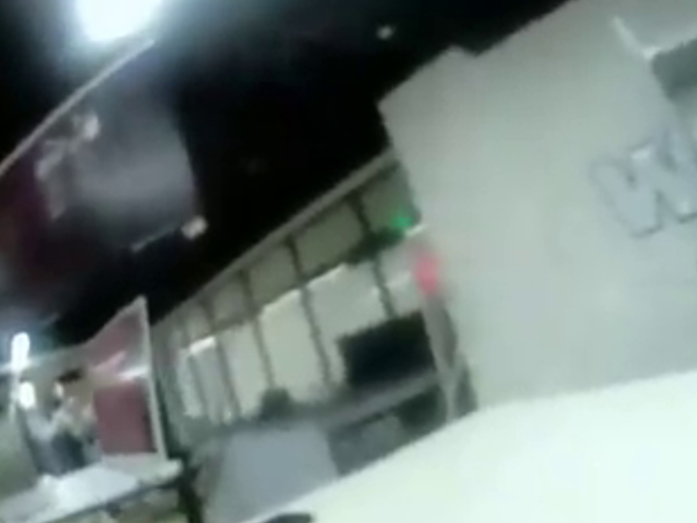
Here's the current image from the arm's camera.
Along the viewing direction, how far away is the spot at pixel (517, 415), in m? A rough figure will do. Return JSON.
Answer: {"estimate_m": 0.98}
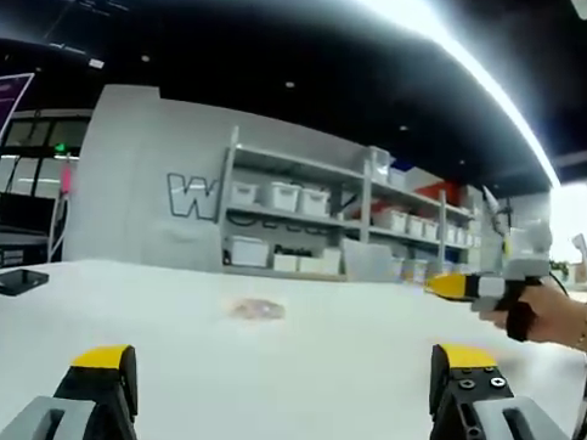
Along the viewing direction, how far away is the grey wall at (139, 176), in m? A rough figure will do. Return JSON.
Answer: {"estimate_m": 2.41}
